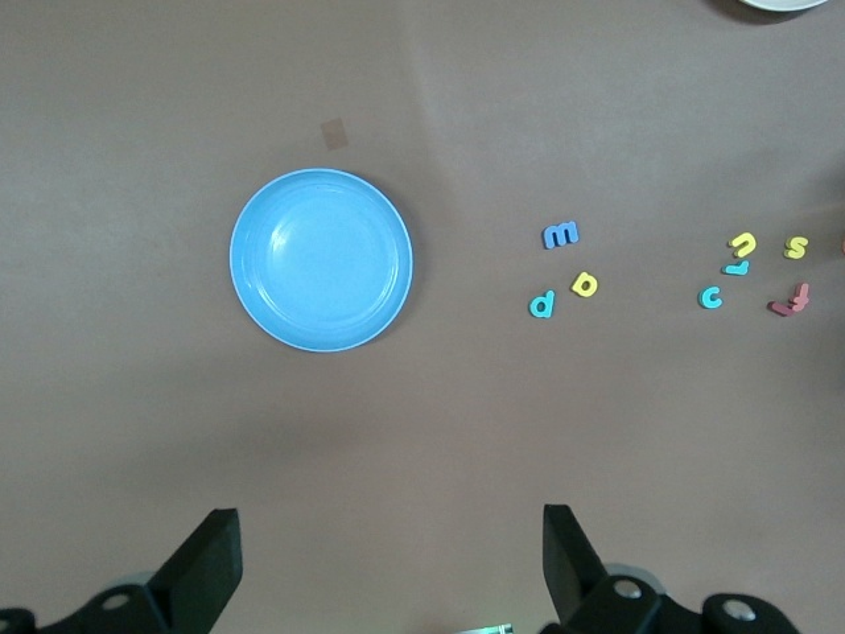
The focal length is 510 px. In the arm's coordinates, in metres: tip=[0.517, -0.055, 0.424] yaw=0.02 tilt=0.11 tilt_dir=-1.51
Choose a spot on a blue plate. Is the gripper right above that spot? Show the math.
Blue plate: pixel (321, 256)
Going straight down, the gripper lands at: (415, 303)
Gap right in the picture ≈ -0.102 m
Gap up in the picture ≈ 0.056 m
Picture right, in the arm's axes = (cos(yaw), sin(yaw)) = (cos(0.02), sin(0.02)) = (1.000, 0.020)
Picture up, in the arm's axes = (-sin(yaw), cos(yaw)) = (-0.020, 1.000)
Move = gap right × picture right + gap up × picture up = -0.102 × (1.000, 0.020) + 0.056 × (-0.020, 1.000) = (-0.103, 0.054) m
Target = tip + move = (0.517, -0.055) + (-0.103, 0.054) = (0.414, -0.001) m
Length of the move = √((-0.103)² + 0.054²) = 0.116 m
Lined up (within 0.02 m)? 0.116 ≥ 0.02, so no
